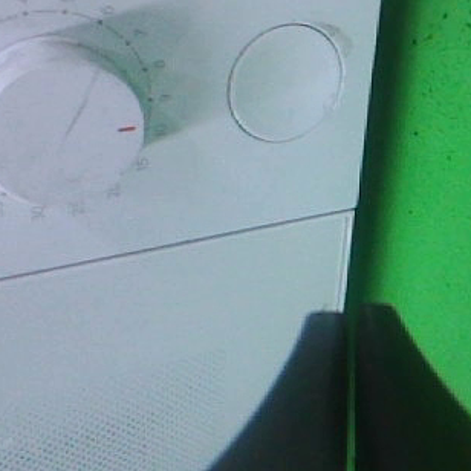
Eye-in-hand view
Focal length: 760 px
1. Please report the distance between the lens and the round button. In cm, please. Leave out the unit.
21.4
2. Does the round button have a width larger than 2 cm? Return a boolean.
True
